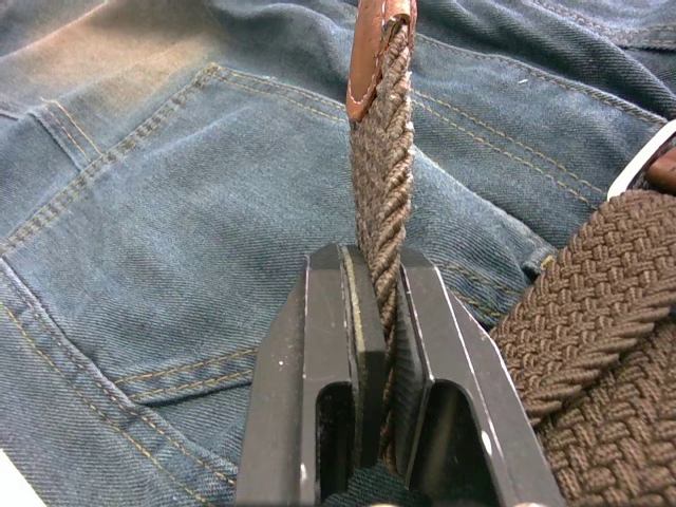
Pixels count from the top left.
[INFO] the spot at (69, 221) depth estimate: 17.6 cm.
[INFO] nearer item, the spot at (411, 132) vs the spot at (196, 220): The spot at (411, 132).
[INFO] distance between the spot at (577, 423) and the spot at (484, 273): 4.8 cm.
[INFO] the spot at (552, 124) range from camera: 15.7 cm.
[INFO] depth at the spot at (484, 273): 11.5 cm.
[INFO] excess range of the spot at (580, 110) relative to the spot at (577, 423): 8.1 cm.
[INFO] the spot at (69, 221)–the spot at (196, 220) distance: 6.7 cm.
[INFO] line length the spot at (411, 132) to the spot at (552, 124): 11.4 cm.
